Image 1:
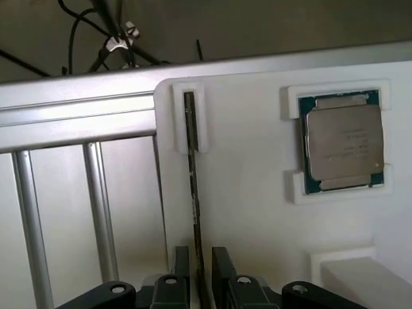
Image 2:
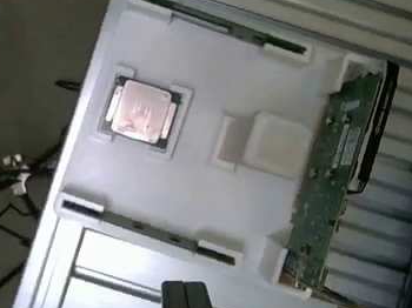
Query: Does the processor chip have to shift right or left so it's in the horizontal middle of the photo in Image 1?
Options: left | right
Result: left
